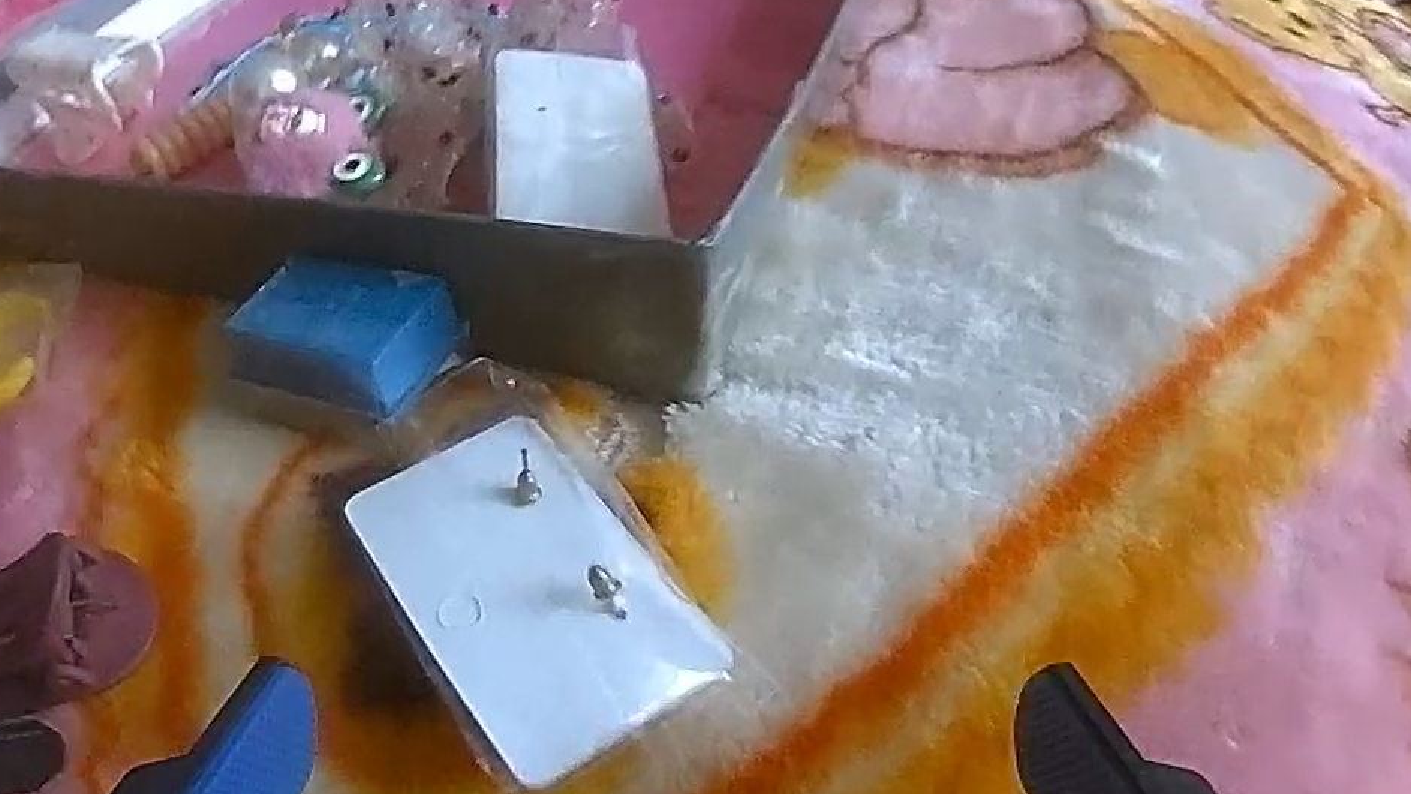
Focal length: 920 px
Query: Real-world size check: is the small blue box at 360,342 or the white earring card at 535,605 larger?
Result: white earring card
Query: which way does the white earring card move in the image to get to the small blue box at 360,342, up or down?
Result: up
